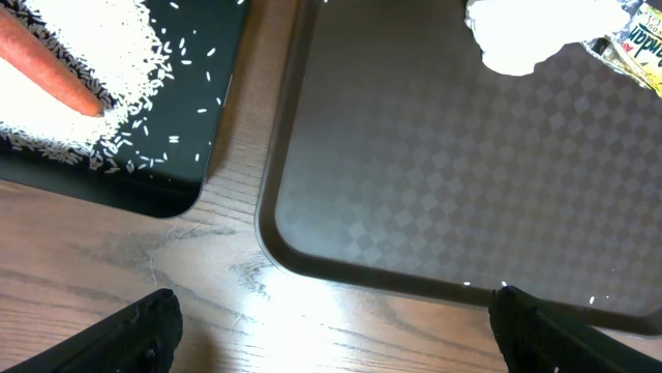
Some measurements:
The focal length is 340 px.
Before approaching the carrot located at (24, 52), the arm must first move 7.6 inches left and 2.2 inches up.
